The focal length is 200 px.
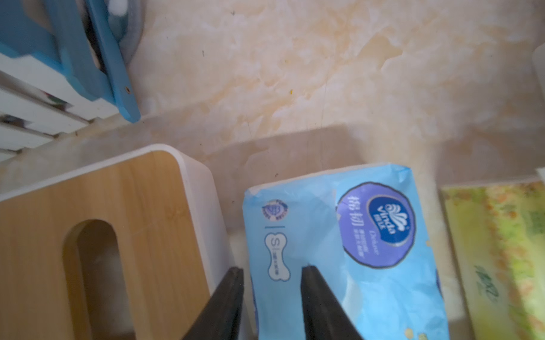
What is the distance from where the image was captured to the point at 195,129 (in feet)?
0.577

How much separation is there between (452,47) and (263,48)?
17.8 centimetres

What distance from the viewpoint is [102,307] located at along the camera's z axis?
0.156 m

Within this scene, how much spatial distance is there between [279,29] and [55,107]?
0.190 metres

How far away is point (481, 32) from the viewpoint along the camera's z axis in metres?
0.192

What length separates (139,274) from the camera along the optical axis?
0.355 feet

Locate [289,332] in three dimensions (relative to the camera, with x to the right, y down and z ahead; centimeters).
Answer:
(0.9, 7.8, 10.5)

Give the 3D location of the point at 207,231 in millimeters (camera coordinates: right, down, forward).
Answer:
(-38, 33, 117)

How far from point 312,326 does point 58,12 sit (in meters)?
0.205

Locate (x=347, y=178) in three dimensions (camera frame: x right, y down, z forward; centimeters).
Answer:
(4.5, 0.5, 12.3)

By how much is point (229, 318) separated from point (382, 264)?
89 millimetres

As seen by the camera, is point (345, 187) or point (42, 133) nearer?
point (345, 187)

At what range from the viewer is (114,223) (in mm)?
111

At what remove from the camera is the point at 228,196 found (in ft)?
0.556

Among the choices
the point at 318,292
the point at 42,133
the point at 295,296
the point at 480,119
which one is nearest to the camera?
the point at 318,292

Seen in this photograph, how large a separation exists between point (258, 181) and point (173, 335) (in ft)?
0.343

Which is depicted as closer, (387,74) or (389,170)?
(389,170)

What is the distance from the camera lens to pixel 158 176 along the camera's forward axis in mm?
114

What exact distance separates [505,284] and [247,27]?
263 mm

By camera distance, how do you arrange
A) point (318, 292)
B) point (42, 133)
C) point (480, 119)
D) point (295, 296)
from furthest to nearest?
point (480, 119), point (42, 133), point (295, 296), point (318, 292)

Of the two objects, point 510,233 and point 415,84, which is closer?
point 510,233

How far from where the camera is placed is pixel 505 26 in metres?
0.193

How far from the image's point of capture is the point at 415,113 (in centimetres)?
18.1
